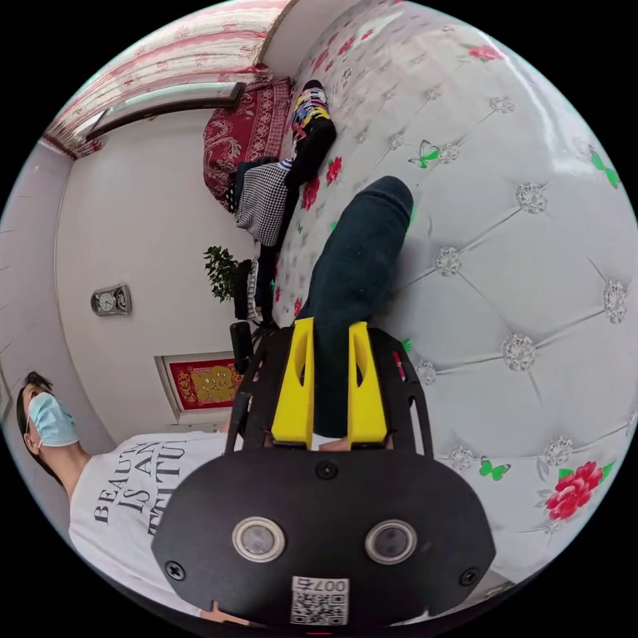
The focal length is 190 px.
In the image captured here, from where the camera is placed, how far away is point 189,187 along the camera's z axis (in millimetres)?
1098

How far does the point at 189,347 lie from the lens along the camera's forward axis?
4.908ft

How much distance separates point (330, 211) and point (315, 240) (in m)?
0.097

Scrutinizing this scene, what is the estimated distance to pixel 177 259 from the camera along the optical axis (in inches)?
49.44

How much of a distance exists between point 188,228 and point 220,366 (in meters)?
1.406

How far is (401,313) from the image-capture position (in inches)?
8.51

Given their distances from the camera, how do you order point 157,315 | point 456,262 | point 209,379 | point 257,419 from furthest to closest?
point 209,379, point 157,315, point 456,262, point 257,419

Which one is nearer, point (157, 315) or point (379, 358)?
point (379, 358)

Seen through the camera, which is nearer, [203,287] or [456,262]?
[456,262]

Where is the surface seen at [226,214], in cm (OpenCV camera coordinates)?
(-79.6, -95.6, 132.2)

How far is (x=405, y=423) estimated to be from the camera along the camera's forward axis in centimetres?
6.0

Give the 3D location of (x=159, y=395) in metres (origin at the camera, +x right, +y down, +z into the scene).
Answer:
(-1.744, 0.752, 1.493)

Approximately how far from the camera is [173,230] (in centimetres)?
116.6

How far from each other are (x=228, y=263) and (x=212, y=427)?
1834 mm

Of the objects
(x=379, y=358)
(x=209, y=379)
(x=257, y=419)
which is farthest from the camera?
(x=209, y=379)

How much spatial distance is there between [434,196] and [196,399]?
2.480 metres

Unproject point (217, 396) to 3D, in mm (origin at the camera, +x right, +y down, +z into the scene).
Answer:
(-1187, 821, 1896)

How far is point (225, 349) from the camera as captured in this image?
5.456 feet

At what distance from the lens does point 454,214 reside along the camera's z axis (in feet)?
0.458

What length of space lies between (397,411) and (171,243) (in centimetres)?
185.6

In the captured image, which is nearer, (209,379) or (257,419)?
(257,419)

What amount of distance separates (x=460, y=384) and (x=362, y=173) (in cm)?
35.6

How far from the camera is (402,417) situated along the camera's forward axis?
0.204 ft
